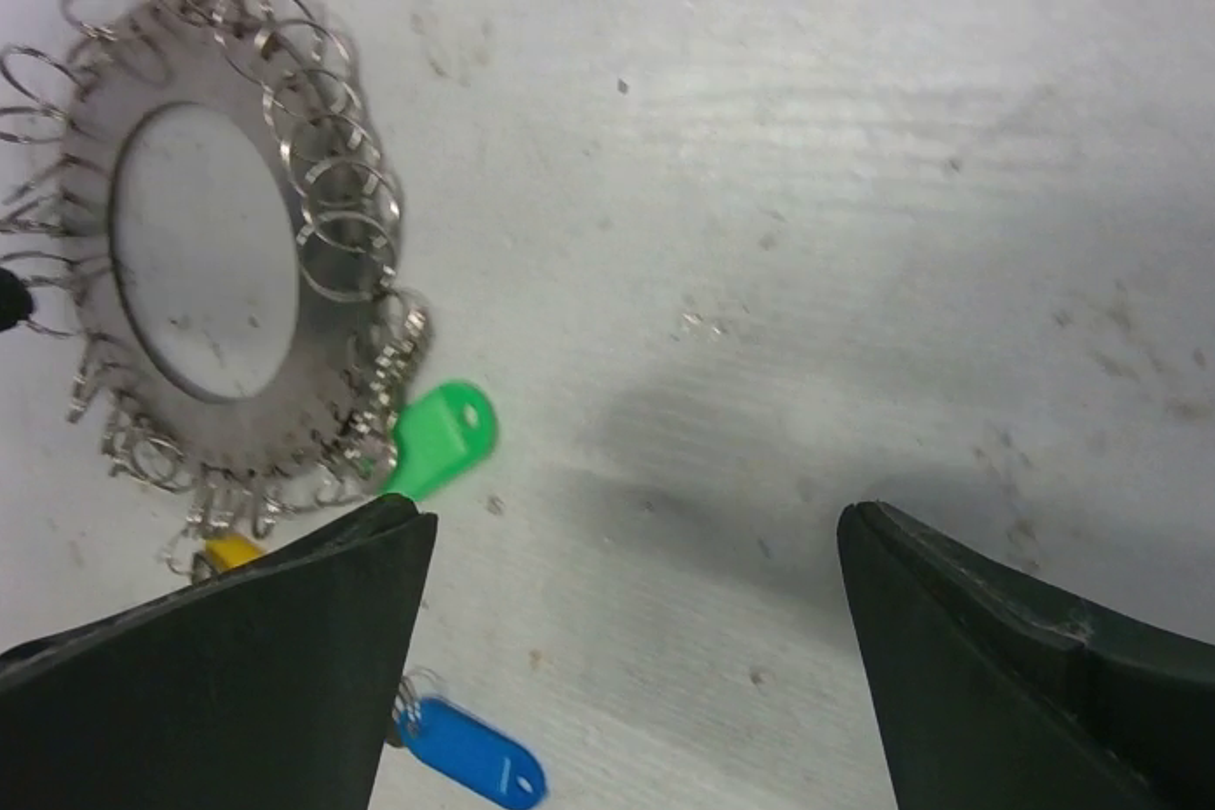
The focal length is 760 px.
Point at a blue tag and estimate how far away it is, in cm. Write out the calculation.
Pixel: (459, 748)
Edges: (414, 720), (545, 797)
Size in the image = √((545 − 414)² + (797 − 720)²) = 152 px
True size ≈ 4.5 cm
Depth = focal length × true size / size in the image = 760 × 4.5 / 152 = 22.5 cm
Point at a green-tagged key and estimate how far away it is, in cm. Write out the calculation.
Pixel: (448, 422)
Edges: (410, 405), (456, 477)
Size in the image = √((456 − 410)² + (477 − 405)²) = 85 px
True size ≈ 2.3 cm
Depth = focal length × true size / size in the image = 760 × 2.3 / 85 = 20.6 cm
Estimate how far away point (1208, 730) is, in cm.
5.1
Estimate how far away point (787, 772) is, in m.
0.175
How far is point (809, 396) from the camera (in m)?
0.153
